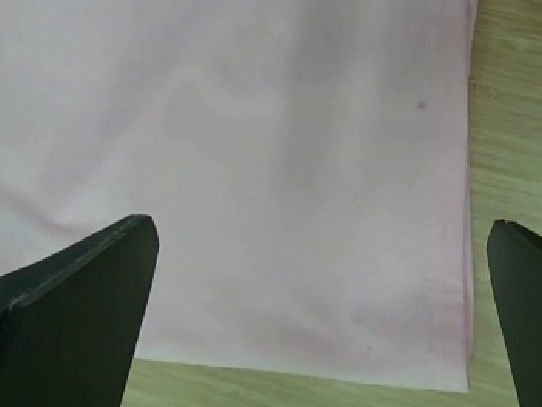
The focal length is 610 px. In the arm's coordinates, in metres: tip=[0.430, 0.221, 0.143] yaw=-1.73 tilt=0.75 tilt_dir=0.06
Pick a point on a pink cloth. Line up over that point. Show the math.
Pink cloth: pixel (200, 26)
Going straight down, the gripper lands at: (378, 161)
Gap right in the picture ≈ -0.081 m
Gap up in the picture ≈ 0.059 m
Picture right, in the arm's axes = (cos(yaw), sin(yaw)) = (cos(-1.73), sin(-1.73)) = (-0.159, -0.987)
Picture up, in the arm's axes = (-sin(yaw), cos(yaw)) = (0.987, -0.159)
Move = gap right * picture right + gap up * picture up = -0.081 * (-0.159, -0.987) + 0.059 * (0.987, -0.159) = (0.071, 0.071) m
New position = tip + move = (0.430, 0.221) + (0.071, 0.071) = (0.501, 0.292) m
Length of the move = sqrt(0.071^2 + 0.071^2) = 0.100 m
Lined up to begin with (within 0.02 m)? 0.100 >= 0.02, so no
